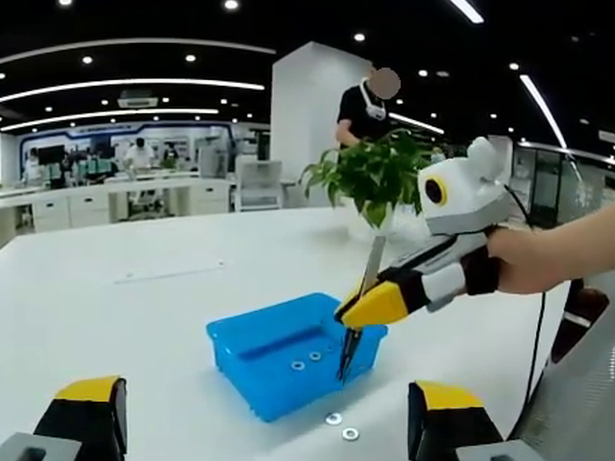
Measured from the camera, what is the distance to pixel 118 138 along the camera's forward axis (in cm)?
432.8

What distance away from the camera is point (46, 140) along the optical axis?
12.558 feet

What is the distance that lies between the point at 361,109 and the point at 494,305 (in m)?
1.384

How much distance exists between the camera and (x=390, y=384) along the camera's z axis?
0.283 m

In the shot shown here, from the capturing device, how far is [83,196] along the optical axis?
196.2 cm

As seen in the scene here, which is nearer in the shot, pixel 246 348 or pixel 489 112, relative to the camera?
pixel 246 348

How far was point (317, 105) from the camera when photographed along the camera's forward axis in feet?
9.955

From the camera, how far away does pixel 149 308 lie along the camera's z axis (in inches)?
15.49

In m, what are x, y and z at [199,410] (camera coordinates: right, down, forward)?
(-0.097, 0.171, 0.224)

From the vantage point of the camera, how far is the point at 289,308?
0.351 meters

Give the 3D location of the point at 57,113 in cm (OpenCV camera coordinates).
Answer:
(-473.4, -239.5, 376.0)

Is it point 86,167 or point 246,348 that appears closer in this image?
point 246,348

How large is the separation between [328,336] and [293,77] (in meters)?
3.538

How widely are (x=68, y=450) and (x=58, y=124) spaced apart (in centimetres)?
646.1

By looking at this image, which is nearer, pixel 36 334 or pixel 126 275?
pixel 36 334

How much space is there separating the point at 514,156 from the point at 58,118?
9.159m

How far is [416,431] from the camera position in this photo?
75 mm

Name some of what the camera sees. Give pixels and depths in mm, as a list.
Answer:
- table (90, 298): 389 mm
